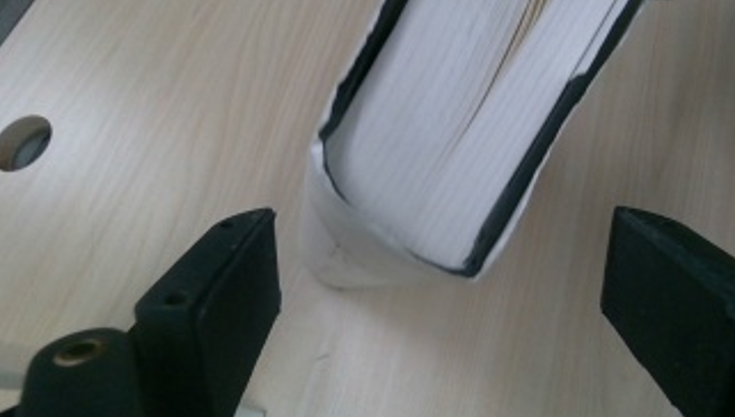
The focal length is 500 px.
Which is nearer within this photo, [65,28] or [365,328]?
[365,328]

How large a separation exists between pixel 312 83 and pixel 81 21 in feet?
0.76

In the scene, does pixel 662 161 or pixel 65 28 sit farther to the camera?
pixel 65 28

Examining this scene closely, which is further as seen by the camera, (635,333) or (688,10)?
(688,10)

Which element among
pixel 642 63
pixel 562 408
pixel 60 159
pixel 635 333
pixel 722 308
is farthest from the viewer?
pixel 60 159

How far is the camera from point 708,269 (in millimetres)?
72

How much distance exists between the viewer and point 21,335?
0.32m

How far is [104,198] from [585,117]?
330 mm

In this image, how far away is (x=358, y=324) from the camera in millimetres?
284

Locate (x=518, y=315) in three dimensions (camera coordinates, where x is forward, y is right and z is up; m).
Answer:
(0.269, 0.084, -0.059)

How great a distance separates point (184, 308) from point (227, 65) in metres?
0.35

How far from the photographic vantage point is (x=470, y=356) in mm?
265

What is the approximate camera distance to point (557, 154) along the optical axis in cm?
30.3

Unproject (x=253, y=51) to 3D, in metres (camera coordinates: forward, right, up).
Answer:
(0.385, -0.087, 0.121)

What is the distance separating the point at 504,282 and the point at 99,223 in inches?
10.70

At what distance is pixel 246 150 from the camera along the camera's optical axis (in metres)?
0.35

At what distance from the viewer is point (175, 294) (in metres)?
0.07

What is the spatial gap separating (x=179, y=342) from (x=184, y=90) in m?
0.35

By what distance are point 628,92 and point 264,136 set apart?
24.5cm

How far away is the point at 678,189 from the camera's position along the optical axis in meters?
0.28

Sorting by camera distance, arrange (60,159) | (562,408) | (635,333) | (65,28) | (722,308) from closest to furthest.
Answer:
1. (722,308)
2. (635,333)
3. (562,408)
4. (60,159)
5. (65,28)

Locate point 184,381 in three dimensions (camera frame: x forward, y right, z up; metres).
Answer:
(0.071, -0.026, -0.024)

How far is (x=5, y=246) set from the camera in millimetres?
353
